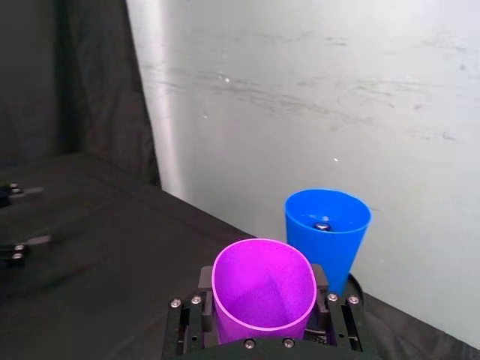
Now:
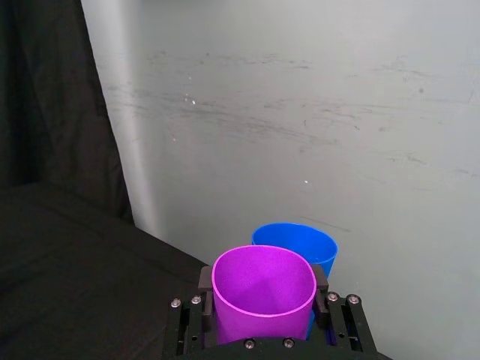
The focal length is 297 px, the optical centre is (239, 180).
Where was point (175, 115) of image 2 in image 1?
[208, 92]
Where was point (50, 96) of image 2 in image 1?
[92, 71]
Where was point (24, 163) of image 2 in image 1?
[67, 134]
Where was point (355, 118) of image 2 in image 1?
[390, 96]
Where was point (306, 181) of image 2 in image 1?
[336, 159]
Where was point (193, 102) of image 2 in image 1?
[227, 80]
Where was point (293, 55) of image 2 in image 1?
[331, 32]
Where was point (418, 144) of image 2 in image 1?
[455, 122]
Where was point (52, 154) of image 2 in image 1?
[92, 127]
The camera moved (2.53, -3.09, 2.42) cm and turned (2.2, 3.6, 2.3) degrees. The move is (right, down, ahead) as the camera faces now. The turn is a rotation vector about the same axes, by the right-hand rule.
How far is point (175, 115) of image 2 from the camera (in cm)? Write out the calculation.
Same point in image 1: (208, 92)
Lens distortion: small
With the camera's turn undone = (208, 92) rotated by (-2.2, -3.6, -2.3) degrees = (186, 105)
Parallax in x = 186 - 175 = 11 px
Pixels from centre = 186 - 239 = -53 px
Depth = (focal length * move right - pixels from centre * move ahead) / parallax = (297 * 2.53 - (-53) * 2.42) / 11 = (751.41 - (-128.26)) / 11 = 879.67 / 11 = 80.0 cm
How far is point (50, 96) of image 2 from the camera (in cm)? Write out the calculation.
Same point in image 1: (92, 71)
Lens distortion: small
With the camera's turn undone = (92, 71) rotated by (-2.2, -3.6, -2.3) degrees = (66, 87)
Parallax in x = 66 - 50 = 16 px
Pixels from centre = 66 - 239 = -173 px
Depth = (focal length * move right - pixels from centre * move ahead) / parallax = (297 * 2.53 - (-173) * 2.42) / 16 = (751.41 - (-418.66)) / 16 = 1170.07 / 16 = 73.1 cm
